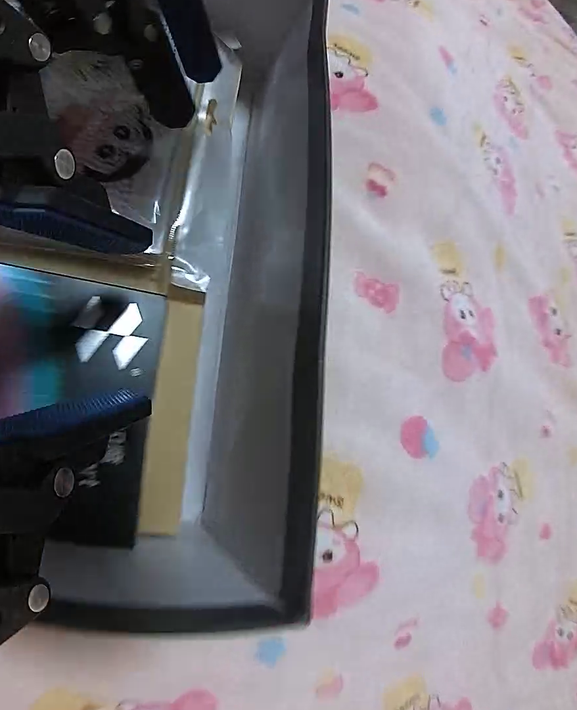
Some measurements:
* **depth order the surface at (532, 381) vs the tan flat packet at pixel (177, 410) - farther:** the surface at (532, 381)
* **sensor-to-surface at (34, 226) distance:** 7 centimeters
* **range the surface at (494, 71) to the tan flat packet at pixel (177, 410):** 52 centimeters
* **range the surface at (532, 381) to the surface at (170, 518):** 31 centimeters
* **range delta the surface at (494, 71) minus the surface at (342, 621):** 17 centimeters
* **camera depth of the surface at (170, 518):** 16 centimeters
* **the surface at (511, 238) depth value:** 33 centimeters
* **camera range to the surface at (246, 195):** 18 centimeters
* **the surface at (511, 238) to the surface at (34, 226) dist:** 38 centimeters
